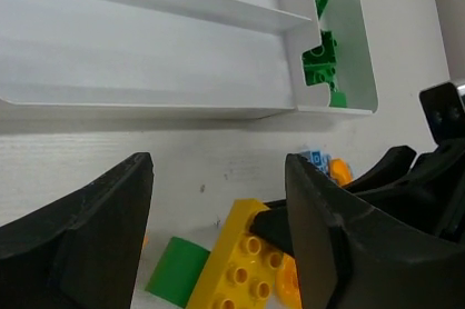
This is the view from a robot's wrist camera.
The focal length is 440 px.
fingertips to the right of the green studded plastic brick at (x=184, y=259)?
=> Yes.
where is the yellow brick at (x=235, y=283) relative to the green studded plastic brick at (x=184, y=259) in camera left/right, up/down, forward/back terms?
=> Right: 2.7 cm / down: 0.8 cm / back: 1.3 cm.
